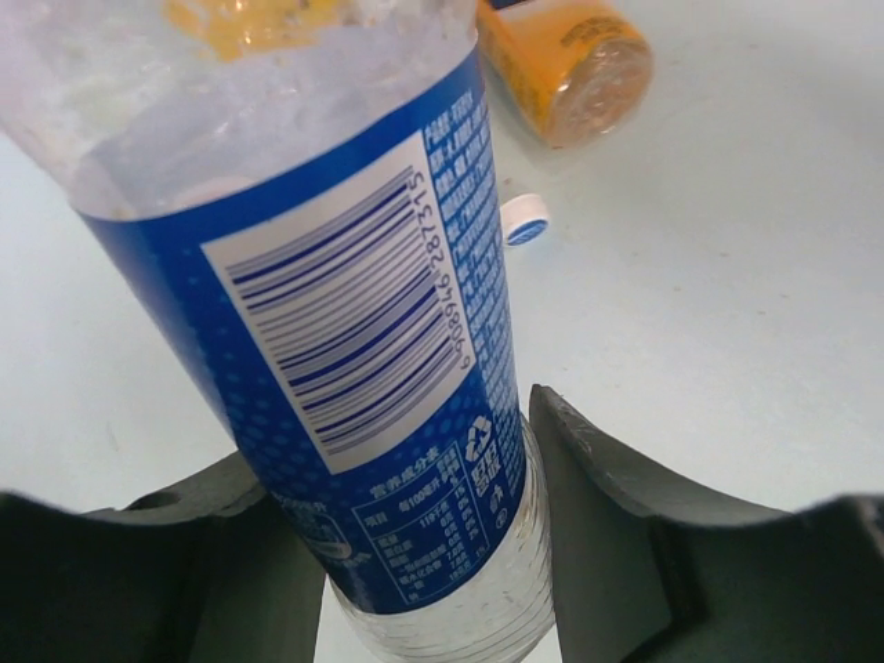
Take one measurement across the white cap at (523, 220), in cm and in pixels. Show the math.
True span ≈ 2.3 cm
Edges: (513, 200), (532, 238)
Span in pixels = √((532 − 513)² + (238 − 200)²) = 42 px
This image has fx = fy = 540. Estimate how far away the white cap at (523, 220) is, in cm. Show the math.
Distance = focal length × true span / span in pixels = 540 × 2.3 / 42 = 29.6 cm
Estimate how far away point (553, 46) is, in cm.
26.1
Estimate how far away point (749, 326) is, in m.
0.251
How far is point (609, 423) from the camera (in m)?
0.268
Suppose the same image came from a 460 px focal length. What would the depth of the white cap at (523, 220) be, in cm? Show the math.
Distance = focal length × true span / span in pixels = 460 × 2.3 / 42 = 25.2 cm
